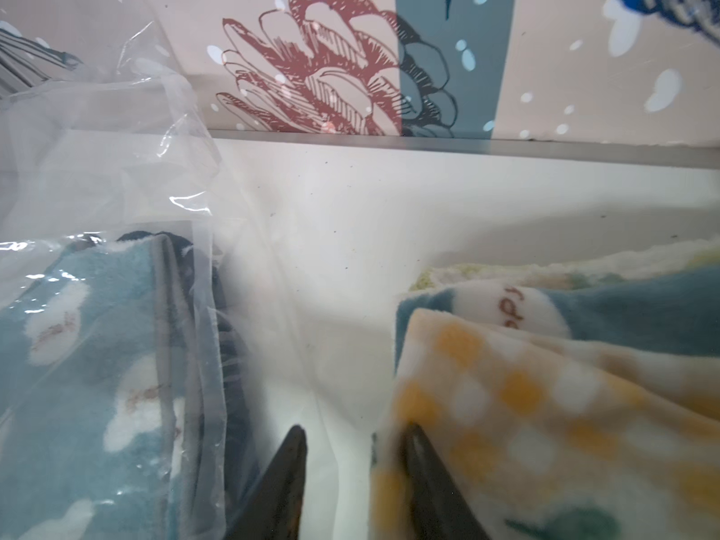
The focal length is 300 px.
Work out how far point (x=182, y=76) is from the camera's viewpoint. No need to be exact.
331 millimetres.
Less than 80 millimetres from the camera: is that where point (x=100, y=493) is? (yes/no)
No.
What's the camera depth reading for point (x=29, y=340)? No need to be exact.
238 millimetres.
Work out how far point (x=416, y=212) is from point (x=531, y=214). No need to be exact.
87 millimetres.
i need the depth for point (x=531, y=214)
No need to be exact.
237 millimetres.
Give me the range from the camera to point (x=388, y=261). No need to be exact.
247 millimetres.
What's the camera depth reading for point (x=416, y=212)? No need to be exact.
259 millimetres.
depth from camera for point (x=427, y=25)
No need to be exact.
239 millimetres.
